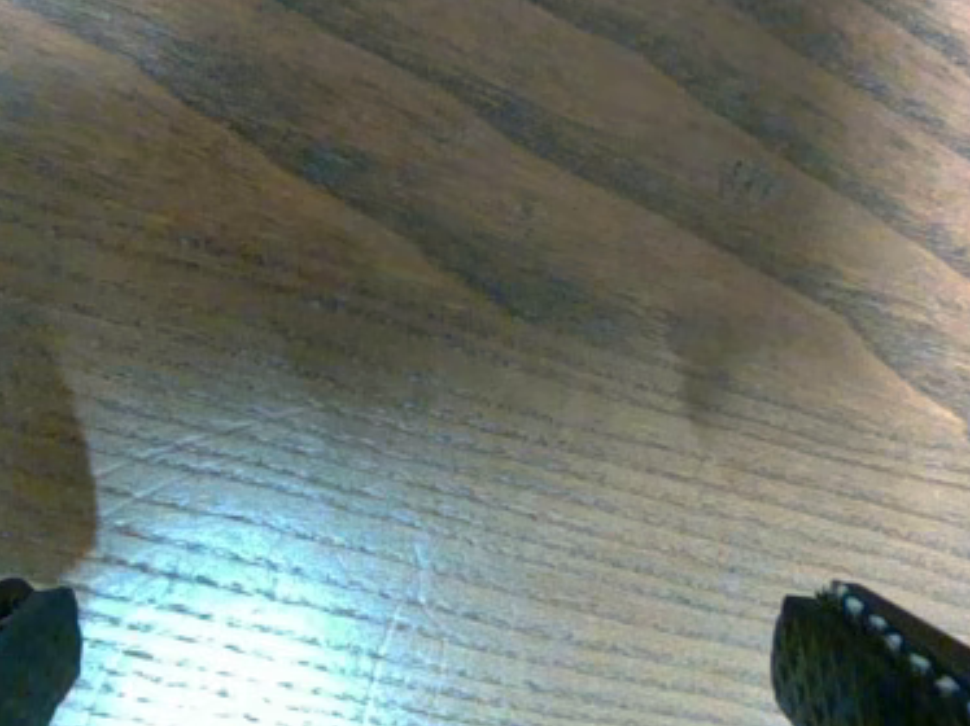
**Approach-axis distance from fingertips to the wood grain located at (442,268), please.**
3 cm

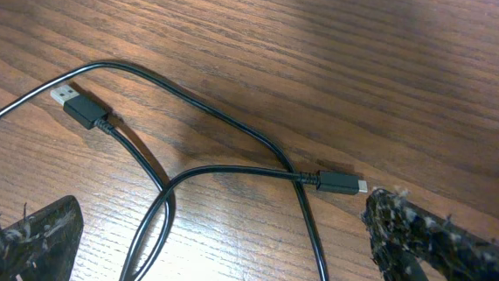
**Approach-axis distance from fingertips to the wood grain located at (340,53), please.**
10 cm

